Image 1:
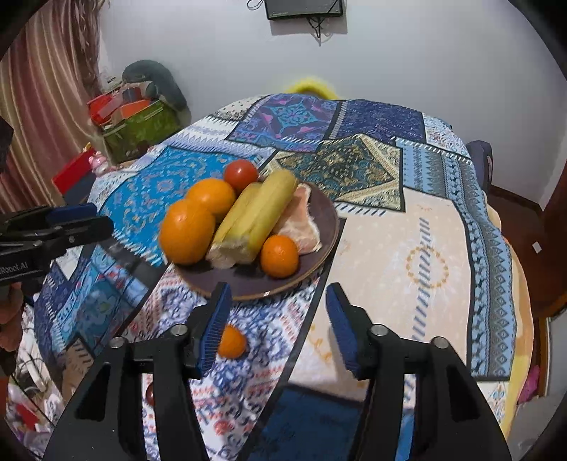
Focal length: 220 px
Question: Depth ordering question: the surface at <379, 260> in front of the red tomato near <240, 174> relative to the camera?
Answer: yes

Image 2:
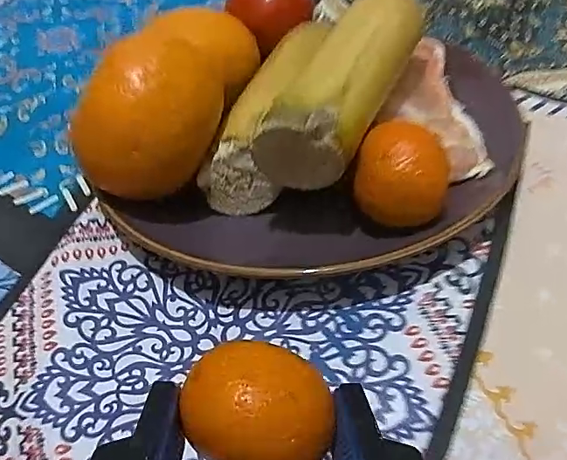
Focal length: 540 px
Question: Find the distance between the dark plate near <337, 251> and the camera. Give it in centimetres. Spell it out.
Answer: eighteen centimetres

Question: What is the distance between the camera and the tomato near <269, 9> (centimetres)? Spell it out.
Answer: twenty-six centimetres

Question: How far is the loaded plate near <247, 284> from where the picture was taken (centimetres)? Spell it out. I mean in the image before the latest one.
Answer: twenty centimetres

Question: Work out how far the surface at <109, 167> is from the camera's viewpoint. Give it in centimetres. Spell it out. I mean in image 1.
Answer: seventy-one centimetres

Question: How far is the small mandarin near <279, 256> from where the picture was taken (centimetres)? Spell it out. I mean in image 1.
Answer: eighteen centimetres

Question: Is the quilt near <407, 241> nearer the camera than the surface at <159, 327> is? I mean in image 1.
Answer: no

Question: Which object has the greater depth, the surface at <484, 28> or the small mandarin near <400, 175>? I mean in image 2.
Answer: the surface at <484, 28>

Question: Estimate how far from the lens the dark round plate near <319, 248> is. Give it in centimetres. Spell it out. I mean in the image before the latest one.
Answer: twenty-one centimetres

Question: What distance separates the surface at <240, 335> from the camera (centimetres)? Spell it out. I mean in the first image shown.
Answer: sixteen centimetres

